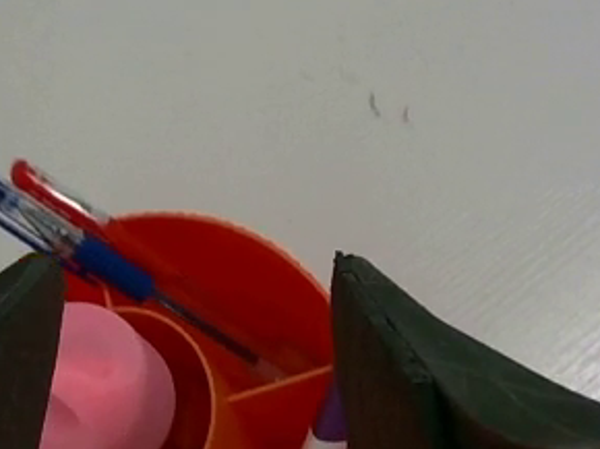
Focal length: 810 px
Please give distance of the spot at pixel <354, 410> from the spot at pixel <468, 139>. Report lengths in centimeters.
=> About 27.4cm.
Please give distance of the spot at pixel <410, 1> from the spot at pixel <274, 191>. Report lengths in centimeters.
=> About 12.8cm.
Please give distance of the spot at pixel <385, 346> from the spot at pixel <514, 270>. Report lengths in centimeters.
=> About 26.6cm.
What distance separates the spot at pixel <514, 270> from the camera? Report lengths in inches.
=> Somewhere near 14.0in.
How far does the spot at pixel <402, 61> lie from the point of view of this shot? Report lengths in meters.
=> About 0.407m from the camera.
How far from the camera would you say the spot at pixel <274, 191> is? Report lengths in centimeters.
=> 38.4cm or so.
